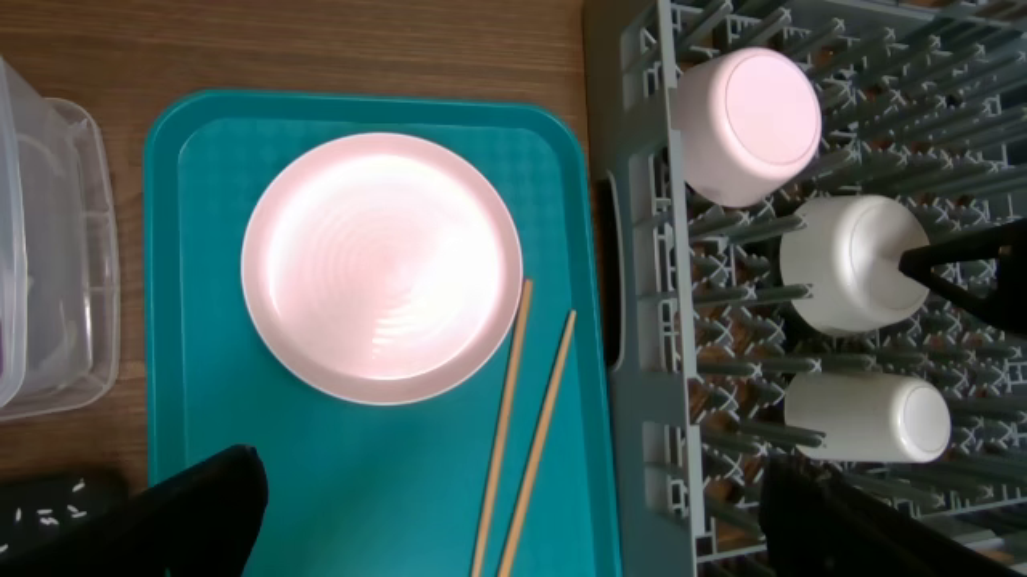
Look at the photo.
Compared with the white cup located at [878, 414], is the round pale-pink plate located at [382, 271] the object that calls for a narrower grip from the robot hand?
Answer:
no
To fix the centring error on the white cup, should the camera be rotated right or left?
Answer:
right
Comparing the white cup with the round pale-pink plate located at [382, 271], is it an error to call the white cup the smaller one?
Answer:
no
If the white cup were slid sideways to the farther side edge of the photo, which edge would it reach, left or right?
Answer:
left
